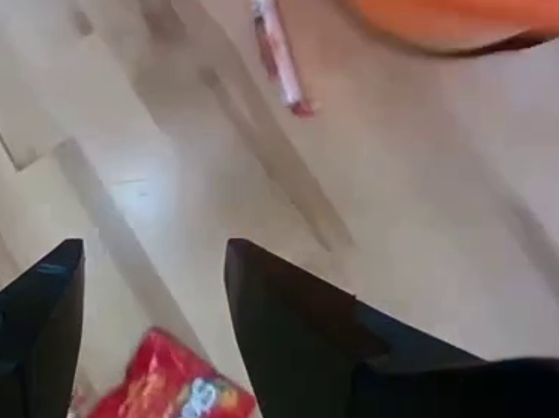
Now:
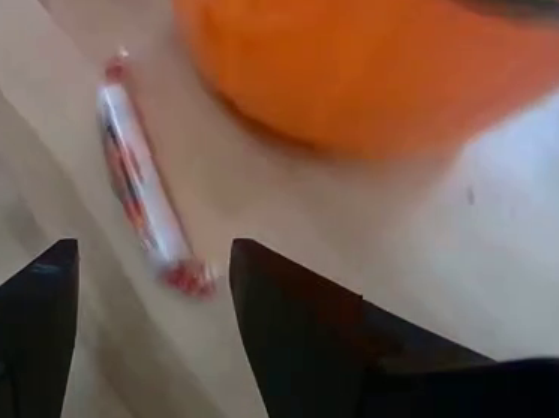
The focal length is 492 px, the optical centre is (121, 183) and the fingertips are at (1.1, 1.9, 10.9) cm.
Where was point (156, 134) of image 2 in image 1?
[289, 21]
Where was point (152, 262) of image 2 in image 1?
[282, 101]
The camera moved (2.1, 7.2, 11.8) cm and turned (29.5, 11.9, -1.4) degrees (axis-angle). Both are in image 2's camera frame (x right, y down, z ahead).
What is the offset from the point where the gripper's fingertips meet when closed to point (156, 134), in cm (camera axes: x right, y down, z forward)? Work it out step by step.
In image 1: (289, 21)
Lens distortion: small
Without the rotation = (289, 21) rotated by (-29.5, -11.9, 1.4) degrees = (176, 286)
Parallax in y = 286 - 134 = 152 px
Pixels from centre = 286 - 183 = 103 px
Depth = (focal length * move down - pixels from centre * move ahead) / parallax = (492 * 7.2 - 103 * 11.8) / 152 = (3542.4 - 1215.4) / 152 = 2327 / 152 = 15.3 cm
Right of the camera = (x - centre x) * depth / focal length = (156 - 121) * 15.3 / 492 = 1.1 cm
Down from the camera = (y - centre y) * depth / focal length = (134 - 183) * 15.3 / 492 = -1.5 cm
Offset = (right, down, depth) - fingertips = (1.1, -1.5, 15.3) - (1.1, 1.9, 10.9) = (0.0, -3.4, 4.4) cm
Between the fingers? no
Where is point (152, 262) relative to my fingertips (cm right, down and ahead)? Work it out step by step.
In image 1: (282, 101)
Lens distortion: small
Without the rotation = (282, 101) rotated by (-29.5, -11.9, 1.4) degrees = (176, 364)
Parallax in y = 364 - 262 = 102 px
Pixels from centre = 364 - 183 = 181 px
Depth = (focal length * move down - pixels from centre * move ahead) / parallax = (492 * 7.2 - 181 * 11.8) / 102 = (3542.4 - 2135.8) / 102 = 1406.6 / 102 = 13.8 cm
Right of the camera = (x - centre x) * depth / focal length = (152 - 121) * 13.8 / 492 = 0.9 cm
Down from the camera = (y - centre y) * depth / focal length = (262 - 183) * 13.8 / 492 = 2.2 cm
Offset = (right, down, depth) - fingertips = (0.9, 2.2, 13.8) - (1.1, 1.9, 10.9) = (-0.2, 0.3, 2.9) cm
Between the fingers? no
